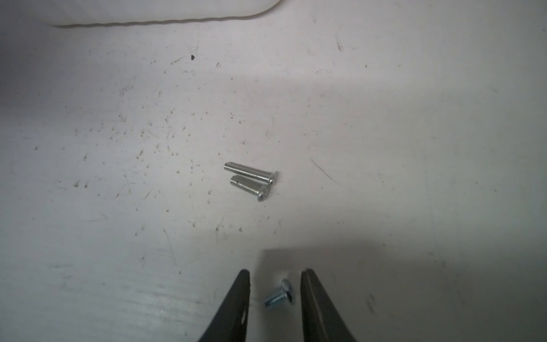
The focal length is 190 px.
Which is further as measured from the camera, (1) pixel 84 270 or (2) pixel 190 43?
(2) pixel 190 43

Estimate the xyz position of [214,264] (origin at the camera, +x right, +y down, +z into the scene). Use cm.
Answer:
(-3.3, 5.0, 10.7)

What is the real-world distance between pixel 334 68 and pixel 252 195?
0.10 m

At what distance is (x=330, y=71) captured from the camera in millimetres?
136

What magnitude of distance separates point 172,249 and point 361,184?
0.381ft

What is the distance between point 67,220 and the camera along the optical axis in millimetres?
116

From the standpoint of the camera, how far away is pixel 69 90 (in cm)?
14.0

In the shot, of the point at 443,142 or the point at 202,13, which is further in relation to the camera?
the point at 202,13

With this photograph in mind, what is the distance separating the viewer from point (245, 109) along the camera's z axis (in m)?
0.13

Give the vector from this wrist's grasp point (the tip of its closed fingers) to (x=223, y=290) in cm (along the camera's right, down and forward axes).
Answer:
(-2.8, 1.1, 0.9)

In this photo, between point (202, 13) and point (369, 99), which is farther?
point (202, 13)

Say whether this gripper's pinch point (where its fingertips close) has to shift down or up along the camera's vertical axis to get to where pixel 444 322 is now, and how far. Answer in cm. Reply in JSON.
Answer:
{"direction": "down", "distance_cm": 2.2}

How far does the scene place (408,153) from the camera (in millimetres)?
119

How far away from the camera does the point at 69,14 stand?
153mm

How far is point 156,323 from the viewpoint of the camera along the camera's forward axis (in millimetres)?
101

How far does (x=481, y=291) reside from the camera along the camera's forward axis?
0.10m

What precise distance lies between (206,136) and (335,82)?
95 millimetres

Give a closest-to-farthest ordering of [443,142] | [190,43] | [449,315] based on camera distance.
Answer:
[449,315] < [443,142] < [190,43]

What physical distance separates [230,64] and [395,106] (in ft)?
0.39

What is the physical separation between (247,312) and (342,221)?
6.6cm

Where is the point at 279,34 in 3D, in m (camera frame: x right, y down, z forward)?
(0.004, -0.096, 0.146)

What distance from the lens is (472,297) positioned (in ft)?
0.32

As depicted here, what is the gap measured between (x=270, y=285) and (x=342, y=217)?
5.3cm

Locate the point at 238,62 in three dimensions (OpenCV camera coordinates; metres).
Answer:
(-0.026, -0.073, 0.141)

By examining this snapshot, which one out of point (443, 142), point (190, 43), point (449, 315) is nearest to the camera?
point (449, 315)

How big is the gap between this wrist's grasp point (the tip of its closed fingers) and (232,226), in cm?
3.6

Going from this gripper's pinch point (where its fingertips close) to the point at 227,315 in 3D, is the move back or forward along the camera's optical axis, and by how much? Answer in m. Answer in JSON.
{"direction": "back", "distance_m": 0.027}
